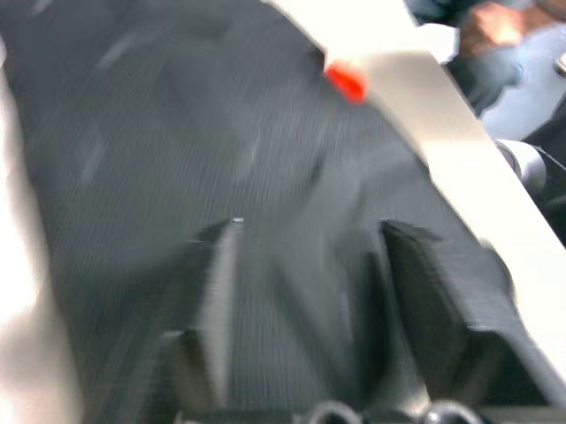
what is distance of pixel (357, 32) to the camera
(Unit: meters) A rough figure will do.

Roughly 0.24 m from the viewpoint.

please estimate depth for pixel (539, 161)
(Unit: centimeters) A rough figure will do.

Roughly 36 cm from the viewpoint.

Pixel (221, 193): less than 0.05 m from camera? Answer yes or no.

No

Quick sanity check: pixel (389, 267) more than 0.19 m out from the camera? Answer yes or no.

No

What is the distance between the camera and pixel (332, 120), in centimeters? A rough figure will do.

16 cm, roughly.

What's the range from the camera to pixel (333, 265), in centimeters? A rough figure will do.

It's 11 cm away.

